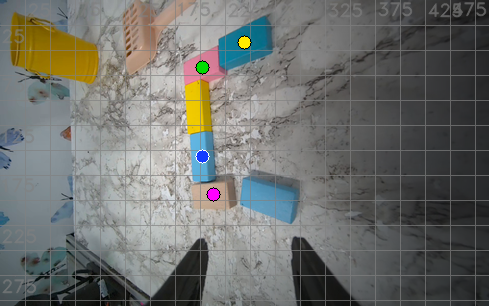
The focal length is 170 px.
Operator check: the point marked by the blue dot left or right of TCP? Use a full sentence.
Relative to my fingers, the point marked by the blue dot is on my left.
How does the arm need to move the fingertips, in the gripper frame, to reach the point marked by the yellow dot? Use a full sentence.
From the current fingertip position, the point marked by the yellow dot is reached by moving 3 mm left, 103 mm up and 144 mm forward.
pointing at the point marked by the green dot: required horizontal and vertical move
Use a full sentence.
Depth aside, aligning with the point marked by the green dot needs a move of 54 mm left and 80 mm up.
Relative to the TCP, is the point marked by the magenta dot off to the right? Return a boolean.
False
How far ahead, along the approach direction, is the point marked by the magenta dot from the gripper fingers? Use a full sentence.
Only counting the approach direction, the point marked by the magenta dot is forward of the fingertip plane by 99 mm.
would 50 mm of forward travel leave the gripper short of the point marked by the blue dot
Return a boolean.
True
